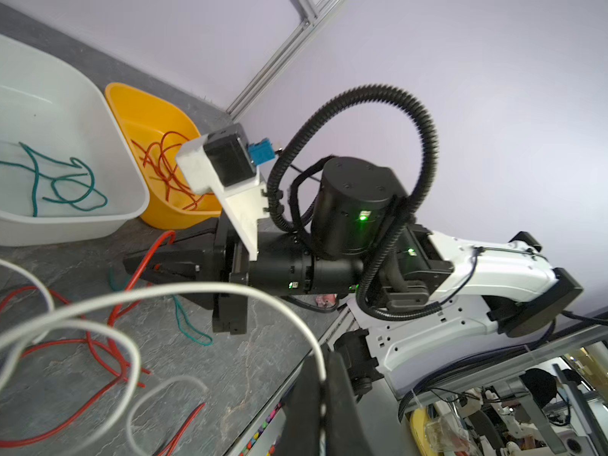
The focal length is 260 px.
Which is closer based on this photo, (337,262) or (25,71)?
(337,262)

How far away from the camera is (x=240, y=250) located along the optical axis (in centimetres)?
21.0

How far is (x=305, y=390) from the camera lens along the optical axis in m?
0.074

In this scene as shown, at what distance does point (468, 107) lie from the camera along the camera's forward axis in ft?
2.039

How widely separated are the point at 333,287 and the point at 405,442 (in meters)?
0.658

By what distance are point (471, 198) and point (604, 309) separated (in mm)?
348

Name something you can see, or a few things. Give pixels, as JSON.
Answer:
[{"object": "white cable", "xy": [184, 291]}]

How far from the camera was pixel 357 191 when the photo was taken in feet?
0.588

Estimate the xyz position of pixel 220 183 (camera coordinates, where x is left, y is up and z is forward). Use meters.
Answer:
(0.056, 0.029, 0.179)

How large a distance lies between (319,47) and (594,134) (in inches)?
28.36

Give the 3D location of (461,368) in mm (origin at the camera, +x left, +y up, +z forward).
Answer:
(-409, -339, 648)

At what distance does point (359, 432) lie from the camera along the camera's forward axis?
0.199 feet

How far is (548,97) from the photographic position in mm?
552

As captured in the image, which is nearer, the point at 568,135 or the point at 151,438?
the point at 151,438

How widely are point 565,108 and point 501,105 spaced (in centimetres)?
12.2

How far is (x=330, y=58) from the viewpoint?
2.526 ft

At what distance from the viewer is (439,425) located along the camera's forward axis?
0.744 meters

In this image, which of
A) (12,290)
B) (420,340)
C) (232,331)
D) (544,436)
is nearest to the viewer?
(232,331)
